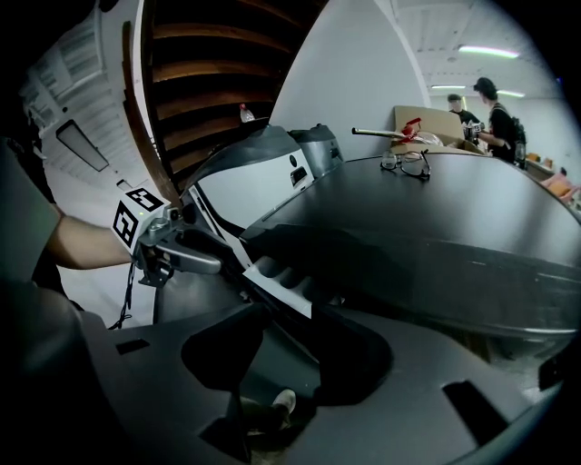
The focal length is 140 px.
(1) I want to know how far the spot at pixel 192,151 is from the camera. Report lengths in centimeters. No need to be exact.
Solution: About 108 cm.
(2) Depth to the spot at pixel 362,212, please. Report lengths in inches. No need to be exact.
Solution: About 6 in.
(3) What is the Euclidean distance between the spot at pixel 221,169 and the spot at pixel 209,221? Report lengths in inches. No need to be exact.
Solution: About 11 in.
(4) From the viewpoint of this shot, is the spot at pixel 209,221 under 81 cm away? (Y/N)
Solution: Y.
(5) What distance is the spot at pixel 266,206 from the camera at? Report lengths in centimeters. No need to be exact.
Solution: About 47 cm.
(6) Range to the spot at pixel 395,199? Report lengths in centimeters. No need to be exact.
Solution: About 16 cm.
